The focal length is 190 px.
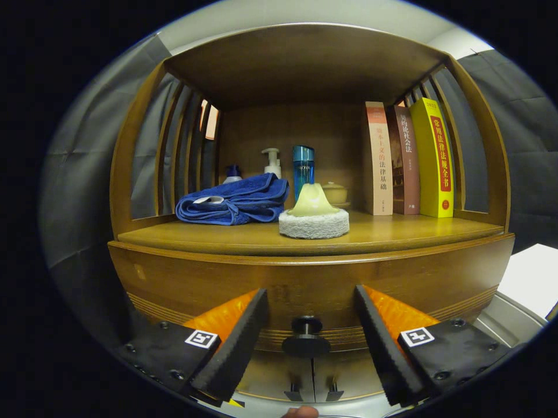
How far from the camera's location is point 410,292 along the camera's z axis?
0.125m

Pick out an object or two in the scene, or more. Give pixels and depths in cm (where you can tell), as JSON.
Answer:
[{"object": "small dark round knob", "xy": [307, 337]}, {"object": "small lidded pot", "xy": [335, 193], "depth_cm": 42.4}, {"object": "blue bottle", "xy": [304, 168], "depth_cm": 45.6}, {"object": "countertop", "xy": [408, 234], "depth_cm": 16.3}, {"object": "pump bottle", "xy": [271, 162], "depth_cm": 49.6}, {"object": "folded blue towel", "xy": [235, 204], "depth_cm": 27.7}]

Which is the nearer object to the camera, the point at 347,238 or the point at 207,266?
the point at 207,266

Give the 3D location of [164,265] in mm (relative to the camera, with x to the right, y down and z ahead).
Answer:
(-120, 63, 161)

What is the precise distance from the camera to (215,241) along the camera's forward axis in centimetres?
18.6

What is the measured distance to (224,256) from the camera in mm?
164

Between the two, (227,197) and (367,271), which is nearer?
(367,271)

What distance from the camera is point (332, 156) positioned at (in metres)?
0.500

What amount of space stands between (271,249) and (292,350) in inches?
3.93

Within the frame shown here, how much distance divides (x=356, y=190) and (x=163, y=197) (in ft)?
1.564

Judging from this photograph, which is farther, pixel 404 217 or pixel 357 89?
pixel 357 89

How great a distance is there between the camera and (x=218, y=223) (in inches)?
11.30

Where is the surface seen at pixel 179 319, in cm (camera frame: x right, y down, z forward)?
(-12.4, 14.1, 16.2)

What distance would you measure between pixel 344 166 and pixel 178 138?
435mm

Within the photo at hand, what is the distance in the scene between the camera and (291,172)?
51.9 centimetres

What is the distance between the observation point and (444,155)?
0.762ft

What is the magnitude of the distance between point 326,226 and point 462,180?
0.919ft

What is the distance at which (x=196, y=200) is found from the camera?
295 millimetres
